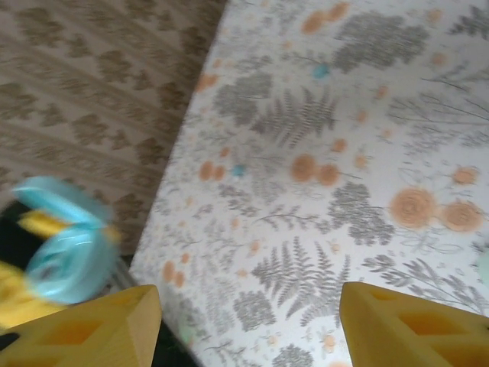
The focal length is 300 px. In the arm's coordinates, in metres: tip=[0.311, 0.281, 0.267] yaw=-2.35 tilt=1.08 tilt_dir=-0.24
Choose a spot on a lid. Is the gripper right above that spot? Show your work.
Lid: pixel (48, 194)
Going straight down, the gripper lands at: (446, 306)
Gap right in the picture ≈ -0.088 m
Gap up in the picture ≈ 0.048 m
Picture right, in the arm's axes = (cos(yaw), sin(yaw)) = (cos(-2.35), sin(-2.35)) = (-0.703, -0.711)
Picture up, in the arm's axes = (-sin(yaw), cos(yaw)) = (0.711, -0.703)
Move = gap right * picture right + gap up * picture up = -0.088 * (-0.703, -0.711) + 0.048 * (0.711, -0.703) = (0.096, 0.029) m
Target = tip + move = (0.311, 0.281) + (0.096, 0.029) = (0.407, 0.310) m
Length of the move = sqrt(0.096^2 + 0.029^2) = 0.100 m
Lined up (within 0.02 m)? 0.100 >= 0.02, so no
